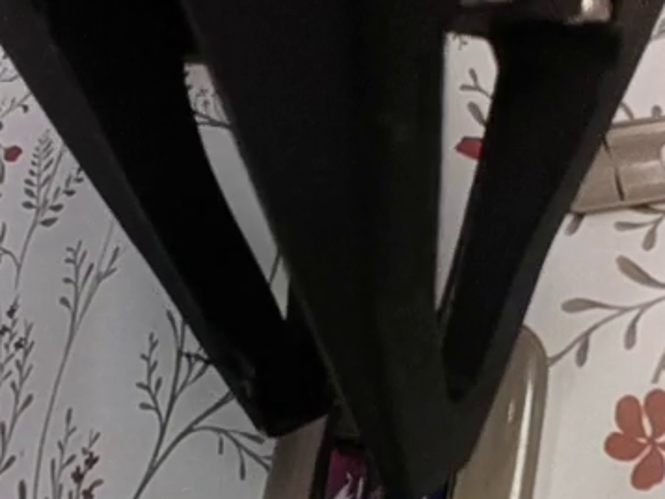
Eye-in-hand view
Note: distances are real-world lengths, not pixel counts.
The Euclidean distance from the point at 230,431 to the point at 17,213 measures 117 millimeters.
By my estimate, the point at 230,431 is 137 millimeters from the camera.
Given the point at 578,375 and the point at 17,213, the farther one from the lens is the point at 17,213.
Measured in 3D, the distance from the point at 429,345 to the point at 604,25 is 45 millimeters.
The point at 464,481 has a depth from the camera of 97 millimeters.
